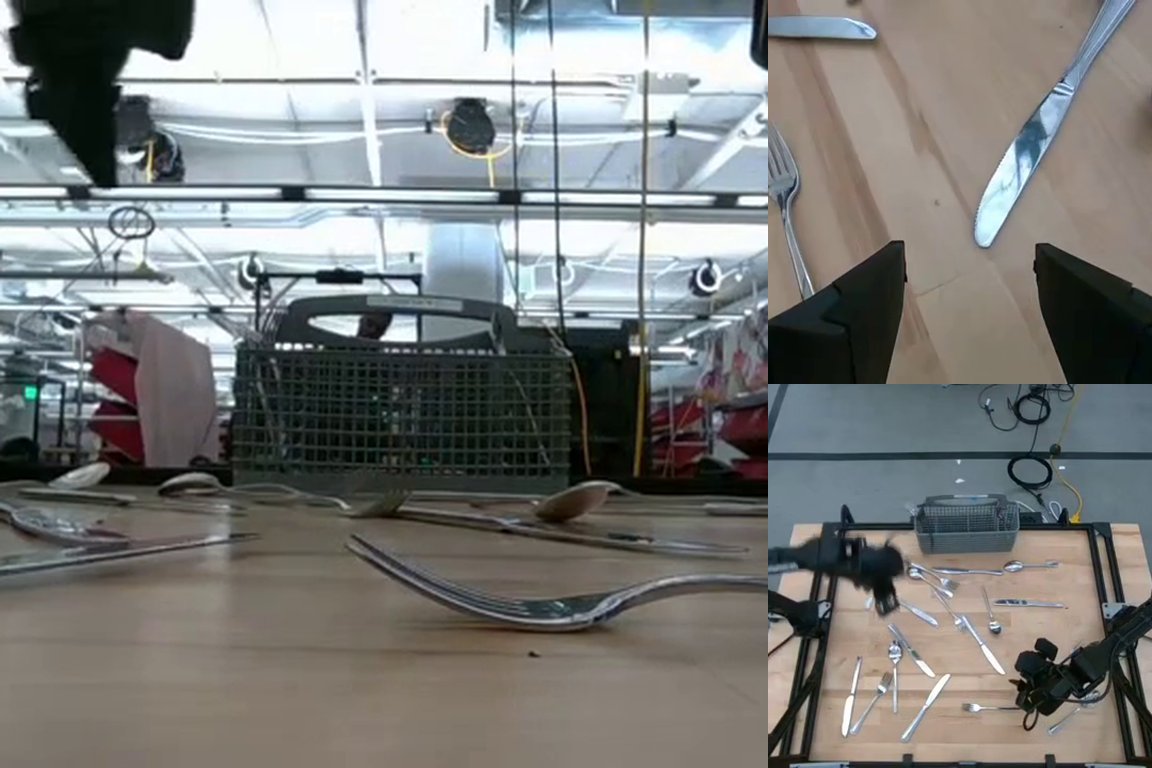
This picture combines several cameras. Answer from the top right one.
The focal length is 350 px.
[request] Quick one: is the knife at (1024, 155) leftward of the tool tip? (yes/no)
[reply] no
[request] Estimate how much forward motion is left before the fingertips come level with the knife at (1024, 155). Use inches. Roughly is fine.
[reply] around 4 inches
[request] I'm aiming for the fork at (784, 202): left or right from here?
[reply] left
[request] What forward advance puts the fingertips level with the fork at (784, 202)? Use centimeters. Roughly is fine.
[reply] around 9 centimeters
